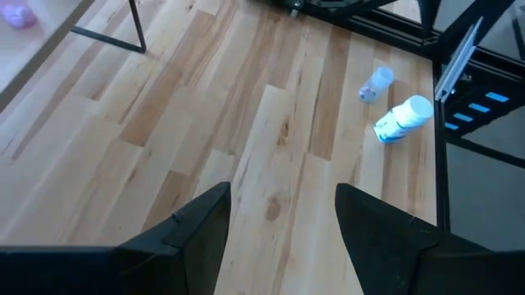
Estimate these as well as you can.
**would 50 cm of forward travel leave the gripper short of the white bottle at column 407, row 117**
nope

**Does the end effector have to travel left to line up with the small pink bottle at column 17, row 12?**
yep

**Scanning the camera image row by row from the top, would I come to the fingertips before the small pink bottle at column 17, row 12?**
nope

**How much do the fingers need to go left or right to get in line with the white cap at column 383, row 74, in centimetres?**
right: 17.9 cm

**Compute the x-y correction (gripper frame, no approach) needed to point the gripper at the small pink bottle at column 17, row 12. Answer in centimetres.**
left: 22.7 cm, up: 8.9 cm

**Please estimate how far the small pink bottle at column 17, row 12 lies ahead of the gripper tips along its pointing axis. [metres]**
0.161 m

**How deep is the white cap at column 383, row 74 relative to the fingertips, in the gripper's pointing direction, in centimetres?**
34.3 cm

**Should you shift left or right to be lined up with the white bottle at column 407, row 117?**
right

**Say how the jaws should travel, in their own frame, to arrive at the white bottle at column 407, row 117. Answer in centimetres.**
right: 19.6 cm, down: 3.1 cm, forward: 28.0 cm

